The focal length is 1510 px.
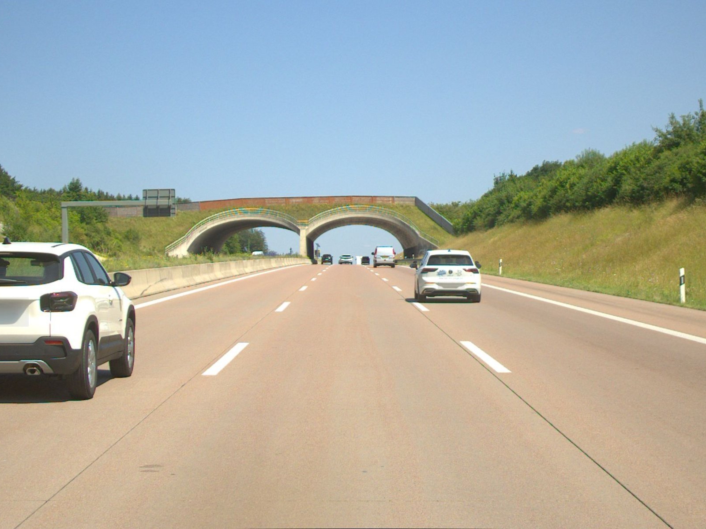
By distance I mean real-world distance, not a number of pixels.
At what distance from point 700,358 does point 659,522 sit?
12601 millimetres

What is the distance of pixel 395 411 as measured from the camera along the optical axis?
14.1 meters

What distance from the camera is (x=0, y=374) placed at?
12128 millimetres

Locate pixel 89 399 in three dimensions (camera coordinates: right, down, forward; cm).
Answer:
(-259, 132, 1491)

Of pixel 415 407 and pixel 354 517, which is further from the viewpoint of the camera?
pixel 415 407

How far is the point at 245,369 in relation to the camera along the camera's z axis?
727 inches

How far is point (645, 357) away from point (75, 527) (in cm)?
1377

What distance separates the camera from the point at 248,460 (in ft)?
35.4

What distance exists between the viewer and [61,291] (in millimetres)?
13512

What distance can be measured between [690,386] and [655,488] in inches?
283

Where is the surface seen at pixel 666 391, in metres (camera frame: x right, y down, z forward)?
(3.29, 1.33, 15.88)

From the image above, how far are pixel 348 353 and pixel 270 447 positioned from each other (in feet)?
32.6

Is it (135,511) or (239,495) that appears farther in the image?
(239,495)

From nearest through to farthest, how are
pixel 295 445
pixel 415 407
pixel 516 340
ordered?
pixel 295 445, pixel 415 407, pixel 516 340

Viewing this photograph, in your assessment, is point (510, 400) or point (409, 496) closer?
point (409, 496)

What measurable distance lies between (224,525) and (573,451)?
12.5 feet

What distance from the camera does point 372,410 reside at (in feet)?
46.0

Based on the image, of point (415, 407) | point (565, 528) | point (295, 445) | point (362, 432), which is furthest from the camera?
point (415, 407)

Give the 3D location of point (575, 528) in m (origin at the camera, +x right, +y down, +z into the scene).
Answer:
(1.21, 1.42, 8.19)

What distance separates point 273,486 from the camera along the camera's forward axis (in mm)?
9609

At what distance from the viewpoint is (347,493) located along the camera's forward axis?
931 cm

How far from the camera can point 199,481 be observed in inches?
385

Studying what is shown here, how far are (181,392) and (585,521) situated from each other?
794cm
